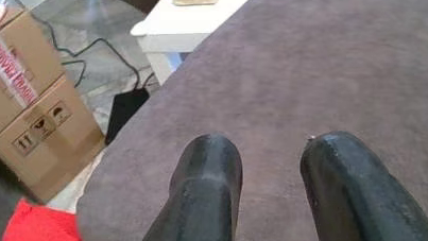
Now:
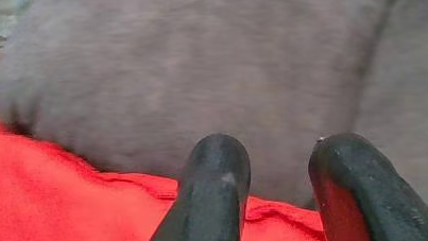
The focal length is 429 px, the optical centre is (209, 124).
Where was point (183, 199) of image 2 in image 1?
on the gripper
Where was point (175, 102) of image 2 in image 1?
out of view
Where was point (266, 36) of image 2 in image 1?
hidden
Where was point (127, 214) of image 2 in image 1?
out of view
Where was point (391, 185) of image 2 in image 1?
on the gripper
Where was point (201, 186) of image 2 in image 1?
on the gripper
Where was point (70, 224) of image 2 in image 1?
out of view
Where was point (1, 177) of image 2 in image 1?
out of view
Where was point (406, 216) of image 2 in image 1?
on the gripper
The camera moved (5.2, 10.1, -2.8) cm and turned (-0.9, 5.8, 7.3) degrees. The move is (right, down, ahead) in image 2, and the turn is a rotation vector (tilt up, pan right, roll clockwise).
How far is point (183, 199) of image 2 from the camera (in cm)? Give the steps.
In image 1: it moves with the camera, so can't triangulate
Depth by eye ≈ 7.3 cm
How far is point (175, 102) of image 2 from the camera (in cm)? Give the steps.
In image 1: out of view, so can't triangulate
Depth by eye ≈ 25.4 cm
